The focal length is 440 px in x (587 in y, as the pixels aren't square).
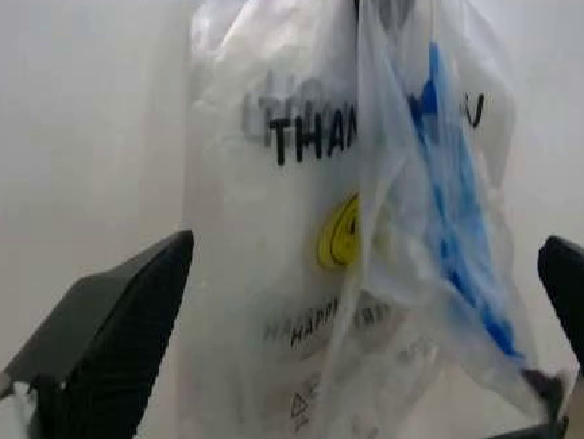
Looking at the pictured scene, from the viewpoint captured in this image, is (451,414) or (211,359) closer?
(211,359)

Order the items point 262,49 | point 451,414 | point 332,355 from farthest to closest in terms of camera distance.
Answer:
point 451,414, point 332,355, point 262,49

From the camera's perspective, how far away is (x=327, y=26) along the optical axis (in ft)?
1.19

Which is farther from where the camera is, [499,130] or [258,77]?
[499,130]

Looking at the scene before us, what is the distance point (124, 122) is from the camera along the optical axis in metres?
0.39

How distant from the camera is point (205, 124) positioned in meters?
0.34

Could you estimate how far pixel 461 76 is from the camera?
1.405 feet

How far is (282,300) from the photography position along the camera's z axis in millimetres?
400

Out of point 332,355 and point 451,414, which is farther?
point 451,414

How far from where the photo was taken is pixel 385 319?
47.2 cm

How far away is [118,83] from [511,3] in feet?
1.30

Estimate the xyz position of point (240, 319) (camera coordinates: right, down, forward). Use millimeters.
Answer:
(-44, 66, 386)

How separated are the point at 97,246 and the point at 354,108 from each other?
25.1cm

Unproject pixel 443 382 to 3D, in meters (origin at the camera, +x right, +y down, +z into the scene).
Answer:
(0.219, 0.177, 0.613)

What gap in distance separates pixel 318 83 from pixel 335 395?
244 millimetres

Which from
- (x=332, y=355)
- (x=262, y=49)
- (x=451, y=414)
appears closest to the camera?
(x=262, y=49)

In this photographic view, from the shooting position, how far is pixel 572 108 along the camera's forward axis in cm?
52.7

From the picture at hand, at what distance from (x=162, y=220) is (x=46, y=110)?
0.11 m

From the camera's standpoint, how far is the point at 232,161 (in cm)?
35.3

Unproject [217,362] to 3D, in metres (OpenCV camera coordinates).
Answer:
(-0.064, 0.094, 0.386)

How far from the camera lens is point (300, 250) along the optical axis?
1.309 feet

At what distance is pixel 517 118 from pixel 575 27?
100 millimetres

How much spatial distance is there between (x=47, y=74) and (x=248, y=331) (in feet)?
0.73
